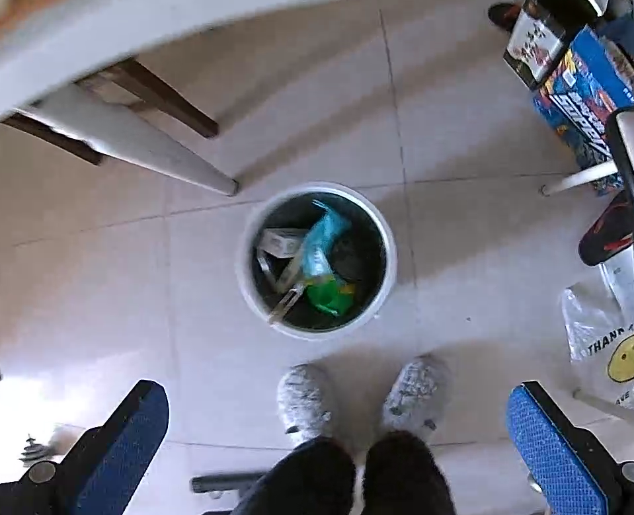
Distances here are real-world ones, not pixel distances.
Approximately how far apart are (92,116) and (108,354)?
790 millimetres

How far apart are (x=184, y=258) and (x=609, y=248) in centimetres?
102.1

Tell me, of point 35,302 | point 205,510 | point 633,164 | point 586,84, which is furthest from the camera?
point 35,302

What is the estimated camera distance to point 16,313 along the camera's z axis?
114.6cm

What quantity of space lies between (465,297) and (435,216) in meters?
0.190

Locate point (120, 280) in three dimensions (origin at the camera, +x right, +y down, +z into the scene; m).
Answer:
(-0.538, 0.060, 1.026)

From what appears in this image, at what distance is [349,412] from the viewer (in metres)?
0.878

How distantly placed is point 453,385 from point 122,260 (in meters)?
0.898

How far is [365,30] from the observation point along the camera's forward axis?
0.930 m

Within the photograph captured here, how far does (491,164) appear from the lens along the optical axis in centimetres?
84.7

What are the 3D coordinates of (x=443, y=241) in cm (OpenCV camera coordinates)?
(27.6, -3.6, 86.0)

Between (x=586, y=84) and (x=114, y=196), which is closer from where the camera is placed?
(x=586, y=84)

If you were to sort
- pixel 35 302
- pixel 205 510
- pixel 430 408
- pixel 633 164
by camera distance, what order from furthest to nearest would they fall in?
pixel 35 302 > pixel 205 510 > pixel 430 408 > pixel 633 164

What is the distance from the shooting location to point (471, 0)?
0.877 metres

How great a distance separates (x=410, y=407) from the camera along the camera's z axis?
0.769 meters

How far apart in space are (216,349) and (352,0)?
97.6cm

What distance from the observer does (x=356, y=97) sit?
921mm

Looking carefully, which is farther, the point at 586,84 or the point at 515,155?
the point at 515,155

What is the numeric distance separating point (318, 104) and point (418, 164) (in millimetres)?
282

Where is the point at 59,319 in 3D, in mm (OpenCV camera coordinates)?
(-804, 185, 1081)

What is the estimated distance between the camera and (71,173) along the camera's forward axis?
110.4 cm

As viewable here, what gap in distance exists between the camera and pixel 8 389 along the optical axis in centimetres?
115.6

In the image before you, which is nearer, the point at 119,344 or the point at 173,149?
the point at 173,149
